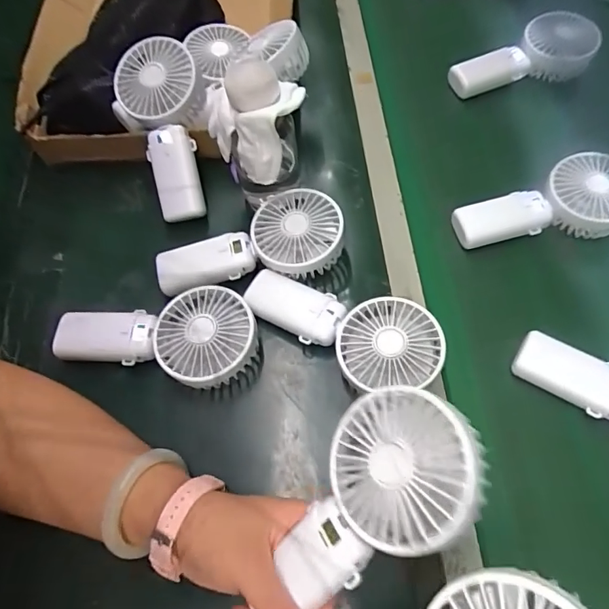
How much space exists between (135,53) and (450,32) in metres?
0.541

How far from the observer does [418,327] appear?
0.387m

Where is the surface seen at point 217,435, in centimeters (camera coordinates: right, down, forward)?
(-8.0, 12.1, 42.3)

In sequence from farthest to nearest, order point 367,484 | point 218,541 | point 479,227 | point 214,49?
point 214,49 → point 479,227 → point 218,541 → point 367,484

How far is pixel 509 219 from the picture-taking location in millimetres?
464

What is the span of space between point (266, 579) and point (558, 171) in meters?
0.462

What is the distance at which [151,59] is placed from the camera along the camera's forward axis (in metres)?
0.474

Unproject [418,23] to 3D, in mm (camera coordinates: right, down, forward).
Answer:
(191, -470, 770)

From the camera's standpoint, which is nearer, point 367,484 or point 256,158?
point 367,484

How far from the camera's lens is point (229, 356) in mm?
382

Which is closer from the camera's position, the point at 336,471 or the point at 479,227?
the point at 336,471

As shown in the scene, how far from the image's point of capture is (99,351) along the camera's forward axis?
412mm

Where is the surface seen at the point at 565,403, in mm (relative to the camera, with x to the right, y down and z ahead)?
(234, 89, 413)

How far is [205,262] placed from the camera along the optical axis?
0.446m

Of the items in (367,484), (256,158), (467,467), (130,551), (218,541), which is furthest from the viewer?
(256,158)

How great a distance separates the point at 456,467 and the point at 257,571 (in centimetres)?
14.4

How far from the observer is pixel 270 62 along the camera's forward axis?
471mm

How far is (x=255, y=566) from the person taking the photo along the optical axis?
0.946ft

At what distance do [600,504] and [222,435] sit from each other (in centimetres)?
33.6

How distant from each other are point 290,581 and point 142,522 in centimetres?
12.3

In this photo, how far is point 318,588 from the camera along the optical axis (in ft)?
0.905

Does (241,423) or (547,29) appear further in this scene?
(547,29)

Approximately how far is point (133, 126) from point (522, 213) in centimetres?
41.8
